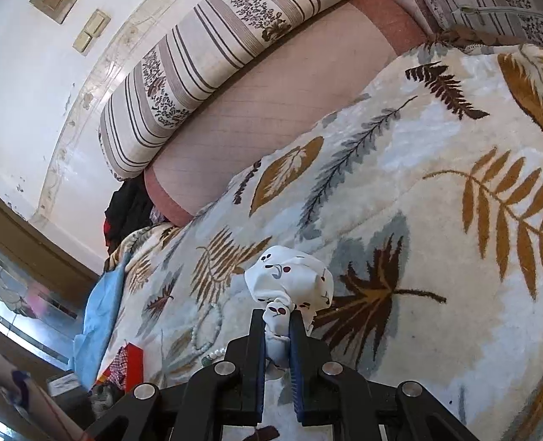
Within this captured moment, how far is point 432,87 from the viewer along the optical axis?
10.67 inches

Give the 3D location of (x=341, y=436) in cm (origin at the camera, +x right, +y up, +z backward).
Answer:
(1.7, -5.0, -4.3)

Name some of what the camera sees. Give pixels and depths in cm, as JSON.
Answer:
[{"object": "white spotted scrunchie", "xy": [290, 279], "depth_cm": 12.1}, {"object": "pink bolster", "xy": [277, 106], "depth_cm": 49.0}]

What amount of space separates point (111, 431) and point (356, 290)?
0.612 ft

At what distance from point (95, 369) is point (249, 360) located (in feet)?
2.085

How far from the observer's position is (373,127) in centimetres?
31.3

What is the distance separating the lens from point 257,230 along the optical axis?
1.129 feet

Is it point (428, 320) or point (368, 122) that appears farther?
point (368, 122)

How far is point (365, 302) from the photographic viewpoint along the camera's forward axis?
0.585 ft

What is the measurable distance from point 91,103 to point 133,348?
2.853 ft

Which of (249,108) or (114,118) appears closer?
(249,108)

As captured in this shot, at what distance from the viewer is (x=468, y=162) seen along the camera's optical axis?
0.174 m

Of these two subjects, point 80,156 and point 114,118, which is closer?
point 114,118

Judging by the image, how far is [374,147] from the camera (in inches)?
11.17

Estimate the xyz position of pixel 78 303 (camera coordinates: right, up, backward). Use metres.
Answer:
(-1.024, -0.402, -1.041)

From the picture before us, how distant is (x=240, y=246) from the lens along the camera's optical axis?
0.350 meters

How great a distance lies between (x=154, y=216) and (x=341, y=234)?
65.5 cm

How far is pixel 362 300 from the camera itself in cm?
18.2
